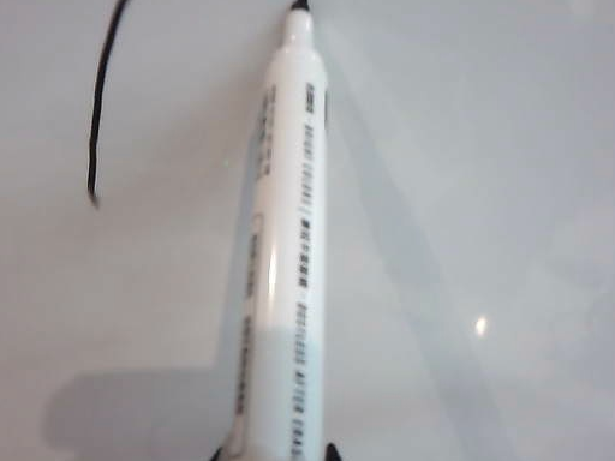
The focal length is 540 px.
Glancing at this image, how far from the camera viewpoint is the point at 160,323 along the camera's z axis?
0.20m

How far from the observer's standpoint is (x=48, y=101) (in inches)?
7.12

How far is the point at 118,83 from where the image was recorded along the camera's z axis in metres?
0.17

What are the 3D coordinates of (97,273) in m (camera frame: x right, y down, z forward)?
(-0.076, 0.016, 0.203)

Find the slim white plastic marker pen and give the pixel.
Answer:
[282, 280]

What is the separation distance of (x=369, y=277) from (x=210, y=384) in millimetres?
76

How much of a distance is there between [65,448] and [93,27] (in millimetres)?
161

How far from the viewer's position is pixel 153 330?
20.3cm

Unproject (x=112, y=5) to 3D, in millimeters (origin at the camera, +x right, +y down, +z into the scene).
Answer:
(-58, -67, 167)

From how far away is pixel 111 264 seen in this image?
0.658ft

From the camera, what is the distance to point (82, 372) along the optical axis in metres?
0.22

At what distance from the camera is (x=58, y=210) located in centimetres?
19.4

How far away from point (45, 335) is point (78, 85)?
0.321 ft

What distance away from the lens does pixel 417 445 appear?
0.17 meters
